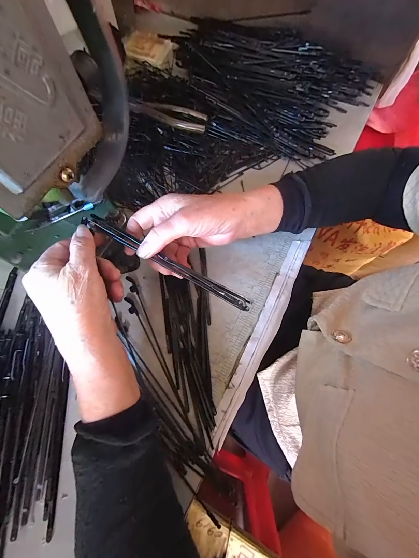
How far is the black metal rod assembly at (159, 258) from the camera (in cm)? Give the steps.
Opposite edges: (86, 218), (249, 307)
Actual size ≈ 18.9 cm
Size in the image = √((249 - 86)² + (307 - 218)²) = 186 px
Focal length ≈ 240 px
Distance = focal length × actual size / size in the image = 240 × 18.9 / 186 = 24.4 cm
